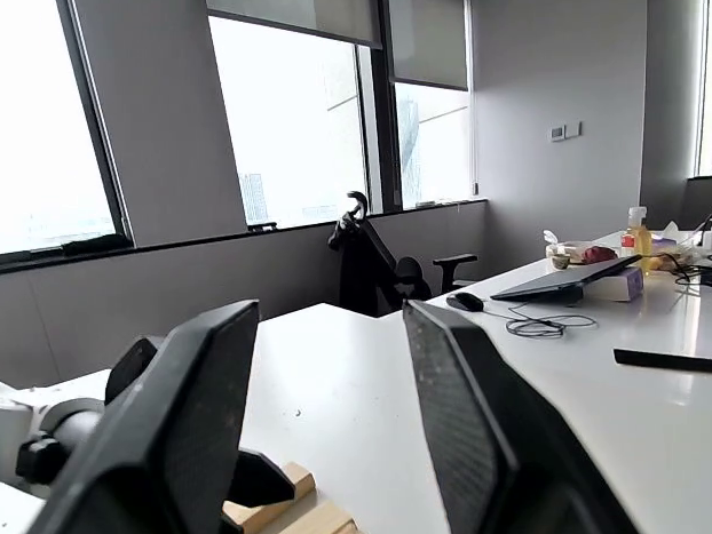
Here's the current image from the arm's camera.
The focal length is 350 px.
Not the pixel distance, the real one: how far is the point at (x=428, y=436) from the point at (x=696, y=395)? Report lengths in m. Roughly is fine. Answer in JSON. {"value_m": 0.57}
Checking: how far is the point at (x=256, y=504) from my camera right now? Report lengths in m. Roughly is fine. Answer in JSON. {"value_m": 0.21}
I want to know how far the point at (x=635, y=423) is from the camera. Report lengths in m. Roughly is fine. Answer in JSON. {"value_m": 0.41}
Give the depth of the point at (x=318, y=433) relative to the camera. Report lengths in m. Roughly is fine. Answer in JSON. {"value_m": 0.44}
Please tell me the depth of the point at (x=576, y=333) as seen from the camera. Report lengths in m. Roughly is fine. Answer in JSON. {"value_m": 0.66}
What is the distance between the camera and the point at (x=428, y=436)? Report lengths in m. Roughly is fine. Answer in JSON. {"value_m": 0.08}
